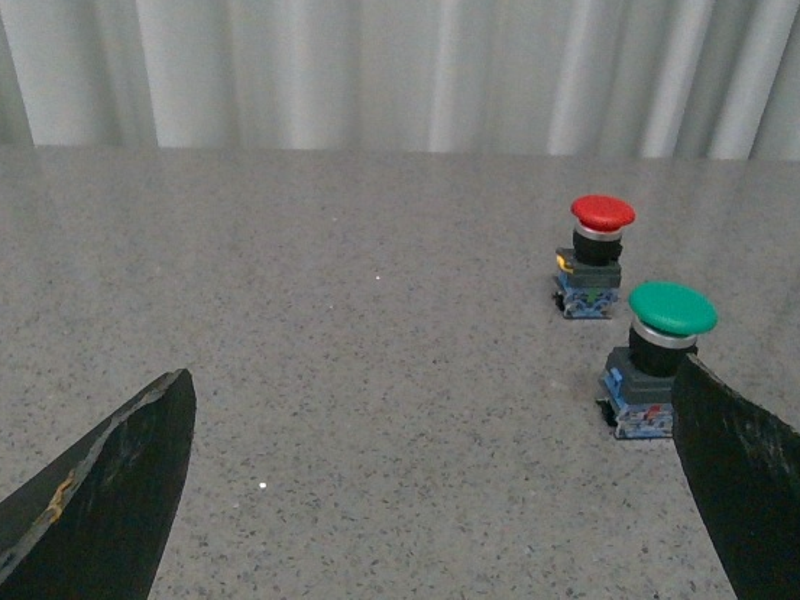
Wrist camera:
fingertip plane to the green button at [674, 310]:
143 mm.
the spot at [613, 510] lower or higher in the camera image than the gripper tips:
Lower.
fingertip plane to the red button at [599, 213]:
244 mm.
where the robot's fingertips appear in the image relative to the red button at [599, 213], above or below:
Below.
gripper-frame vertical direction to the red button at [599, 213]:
Down.
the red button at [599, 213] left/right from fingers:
Right: 133 mm.
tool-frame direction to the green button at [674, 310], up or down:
Down.
